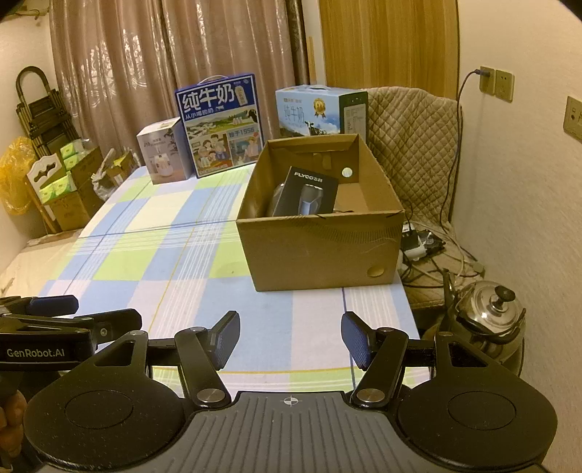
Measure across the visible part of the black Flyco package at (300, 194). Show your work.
Physical size ~ 7.8 cm
Endpoints: (282, 190), (334, 203)
Size in the image = sqrt((334 - 282)**2 + (203 - 190)**2) = 54 px
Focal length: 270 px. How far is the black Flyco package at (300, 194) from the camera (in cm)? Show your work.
Distance from the camera = focal length * physical size / size in the image = 270 * 7.8 / 54 = 39.0 cm
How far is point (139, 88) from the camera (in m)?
1.395
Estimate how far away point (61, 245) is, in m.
1.114
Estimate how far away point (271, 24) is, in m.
1.182
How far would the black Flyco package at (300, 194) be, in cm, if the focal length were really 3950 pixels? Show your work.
Distance from the camera = focal length * physical size / size in the image = 3950 * 7.8 / 54 = 570.6 cm
